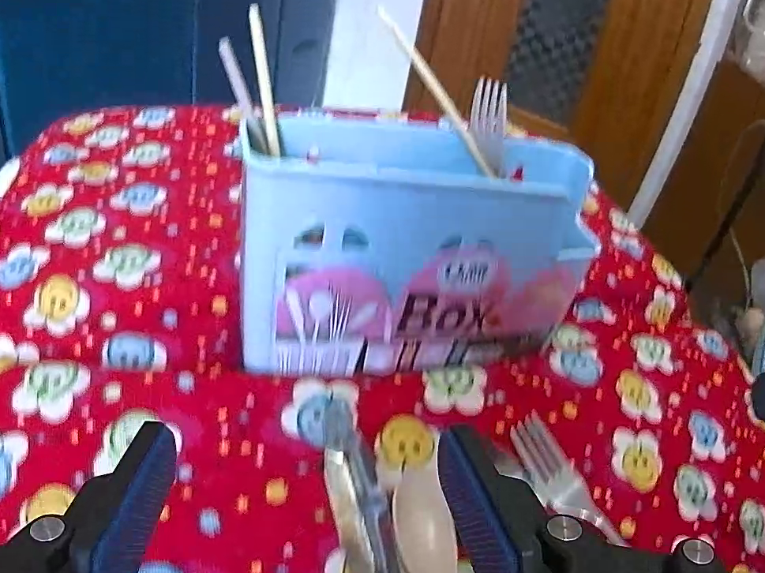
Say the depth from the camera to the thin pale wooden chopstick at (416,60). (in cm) 22.4 centimetres
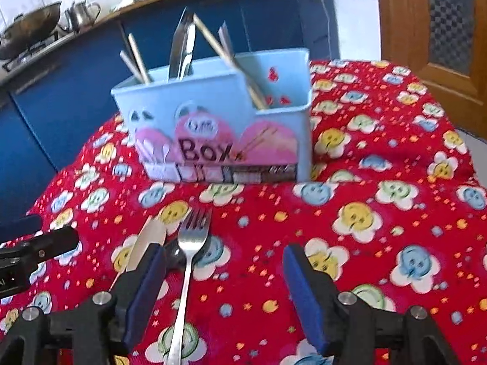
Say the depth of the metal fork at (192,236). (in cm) 20.0 centimetres
